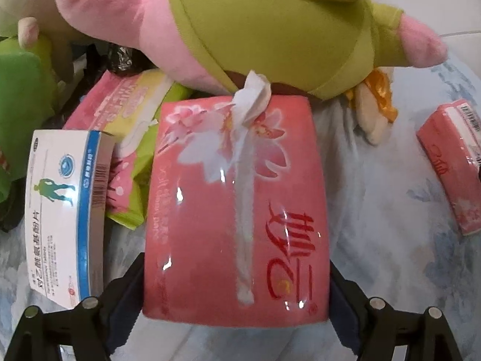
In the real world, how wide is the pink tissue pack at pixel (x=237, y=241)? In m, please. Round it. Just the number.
0.07
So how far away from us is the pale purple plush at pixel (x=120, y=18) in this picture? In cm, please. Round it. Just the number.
9
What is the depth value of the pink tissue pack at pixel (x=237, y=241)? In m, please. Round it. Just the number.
0.09
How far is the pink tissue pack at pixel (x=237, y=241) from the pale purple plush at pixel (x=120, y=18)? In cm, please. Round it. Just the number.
13
